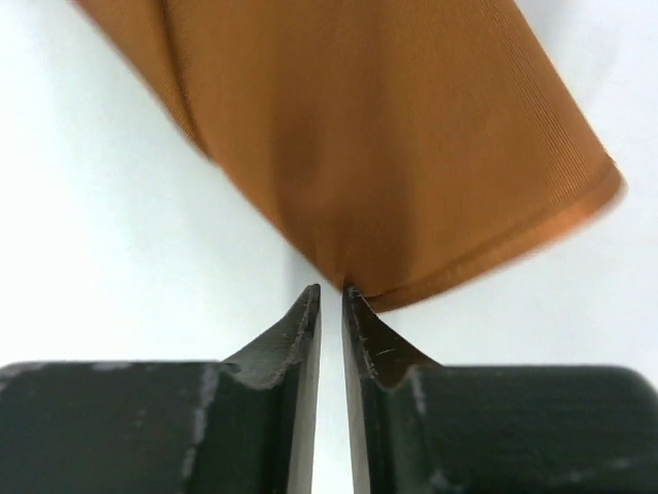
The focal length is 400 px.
Please tell me the depth of pixel (558, 98) as seen from the camera. Give it in meters. Answer: 0.107 meters
Figure out whether pixel (52, 379) or pixel (77, 282) is nearer the camera. Answer: pixel (52, 379)
Which of these is closer to the viewer: pixel (626, 210) or pixel (433, 166)? Answer: pixel (433, 166)
ok so pixel (118, 332) and pixel (186, 134), which one is further away from the camera in this shot Answer: pixel (118, 332)
In the actual world, pixel (77, 282) is how far from pixel (626, 210)? Give it in meters. Answer: 0.225 meters
